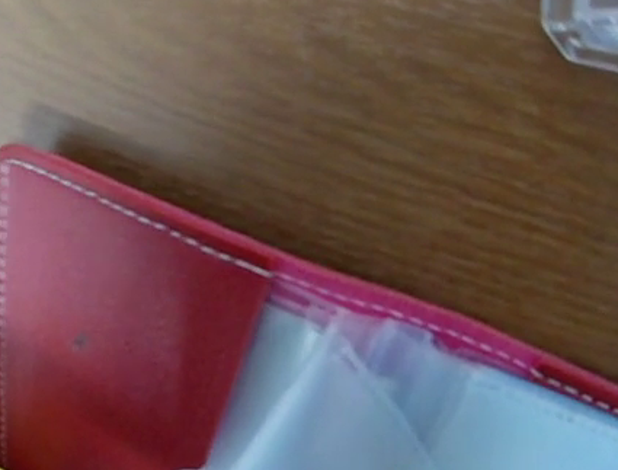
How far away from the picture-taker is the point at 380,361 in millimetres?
89

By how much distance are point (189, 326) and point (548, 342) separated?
56 mm

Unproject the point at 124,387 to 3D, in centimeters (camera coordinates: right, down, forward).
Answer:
(-3.3, 2.8, 10.4)

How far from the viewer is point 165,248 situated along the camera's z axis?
0.313ft

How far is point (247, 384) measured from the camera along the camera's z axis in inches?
3.73

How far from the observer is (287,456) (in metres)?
0.09

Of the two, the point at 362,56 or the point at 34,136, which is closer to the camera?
the point at 362,56

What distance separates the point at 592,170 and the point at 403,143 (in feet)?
0.09

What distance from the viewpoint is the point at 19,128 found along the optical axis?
0.367 feet

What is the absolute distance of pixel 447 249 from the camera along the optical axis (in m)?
0.09

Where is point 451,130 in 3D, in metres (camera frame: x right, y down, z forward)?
(0.020, -0.015, 0.085)

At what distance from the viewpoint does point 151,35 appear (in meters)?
0.10

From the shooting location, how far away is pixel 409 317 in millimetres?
89

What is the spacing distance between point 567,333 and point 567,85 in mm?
36

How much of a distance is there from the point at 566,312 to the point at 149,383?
2.74 inches

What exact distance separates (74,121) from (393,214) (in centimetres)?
6.1

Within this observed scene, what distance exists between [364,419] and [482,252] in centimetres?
3.0

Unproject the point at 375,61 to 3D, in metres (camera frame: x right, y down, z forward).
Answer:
(0.010, -0.025, 0.086)

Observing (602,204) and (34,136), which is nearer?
(602,204)

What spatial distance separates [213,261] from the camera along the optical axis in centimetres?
9.2

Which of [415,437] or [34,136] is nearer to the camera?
[415,437]
